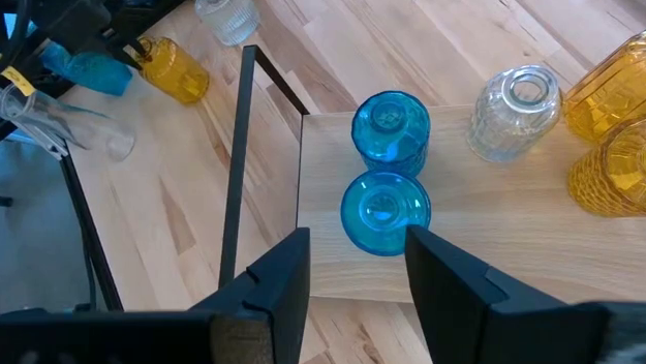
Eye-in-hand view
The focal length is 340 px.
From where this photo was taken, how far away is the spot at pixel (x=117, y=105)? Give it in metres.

Close to 0.521 m.

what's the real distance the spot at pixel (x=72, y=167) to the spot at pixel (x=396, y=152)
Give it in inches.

approx 20.2 in

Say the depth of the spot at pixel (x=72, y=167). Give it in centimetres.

The spot at pixel (x=72, y=167) sits about 52.0 cm away.

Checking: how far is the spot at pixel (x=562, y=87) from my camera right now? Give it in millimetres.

362 mm or so.

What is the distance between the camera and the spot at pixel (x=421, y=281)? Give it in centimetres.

Its depth is about 9.0 cm.

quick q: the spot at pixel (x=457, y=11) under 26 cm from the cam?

No.

